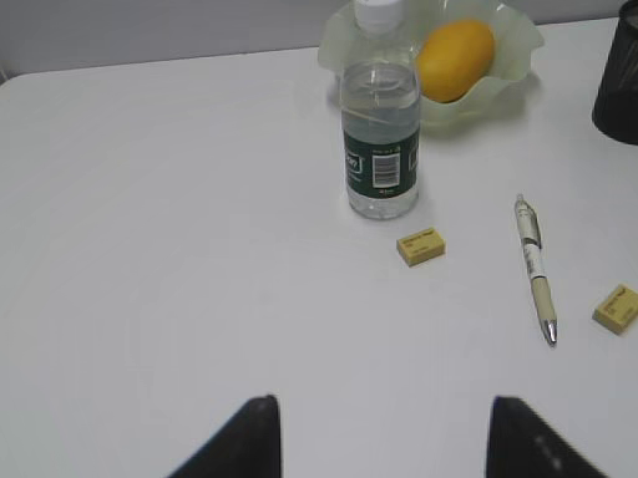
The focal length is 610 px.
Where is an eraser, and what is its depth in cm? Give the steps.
Location: (624, 304)
Edge pixels: (607, 298), (632, 320)
Size in the image = sqrt((632 - 607)^2 + (320 - 298)^2) = 33 px
Physical size: about 2.2 cm
Depth = focal length * physical size / size in the image = 610 * 2.2 / 33 = 40.7 cm
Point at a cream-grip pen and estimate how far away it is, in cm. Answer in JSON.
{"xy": [525, 214], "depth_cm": 48.7}
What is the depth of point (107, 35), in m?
0.656
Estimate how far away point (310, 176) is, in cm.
54.1
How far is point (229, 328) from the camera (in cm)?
43.1
